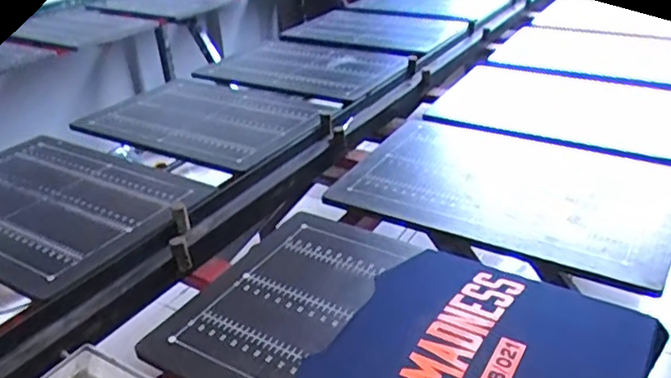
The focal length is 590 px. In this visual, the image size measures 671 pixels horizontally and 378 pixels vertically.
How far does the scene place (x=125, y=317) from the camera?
85.9 centimetres

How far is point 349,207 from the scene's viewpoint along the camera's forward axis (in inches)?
42.49

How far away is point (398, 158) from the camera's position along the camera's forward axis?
47.83 inches

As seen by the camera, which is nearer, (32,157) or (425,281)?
(425,281)

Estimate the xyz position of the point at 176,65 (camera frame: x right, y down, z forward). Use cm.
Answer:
(-76.4, -59.1, 283.0)

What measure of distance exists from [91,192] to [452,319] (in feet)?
2.46

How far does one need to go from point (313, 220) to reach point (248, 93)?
0.63 meters

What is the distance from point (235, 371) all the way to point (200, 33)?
222.5cm

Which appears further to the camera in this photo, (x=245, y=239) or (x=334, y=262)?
(x=245, y=239)

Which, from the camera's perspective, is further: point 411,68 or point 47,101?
point 47,101

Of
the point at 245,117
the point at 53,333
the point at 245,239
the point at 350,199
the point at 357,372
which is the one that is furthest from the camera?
the point at 245,239

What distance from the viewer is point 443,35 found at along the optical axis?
6.278 ft

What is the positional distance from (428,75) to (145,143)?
2.438 ft

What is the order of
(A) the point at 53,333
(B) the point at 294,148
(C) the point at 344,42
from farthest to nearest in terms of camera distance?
(C) the point at 344,42 → (B) the point at 294,148 → (A) the point at 53,333

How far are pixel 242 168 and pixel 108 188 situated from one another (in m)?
0.27

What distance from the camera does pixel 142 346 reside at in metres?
0.80

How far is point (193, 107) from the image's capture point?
145.9 cm

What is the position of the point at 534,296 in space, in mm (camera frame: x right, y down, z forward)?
(277, 150, 821)

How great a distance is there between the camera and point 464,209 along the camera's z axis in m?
1.03

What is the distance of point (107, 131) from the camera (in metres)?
1.42

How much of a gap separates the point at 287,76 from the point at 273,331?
1.03 metres

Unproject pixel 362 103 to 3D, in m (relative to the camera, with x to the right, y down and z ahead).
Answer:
(0.066, -0.206, 1.421)

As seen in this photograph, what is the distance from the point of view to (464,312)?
2.676ft
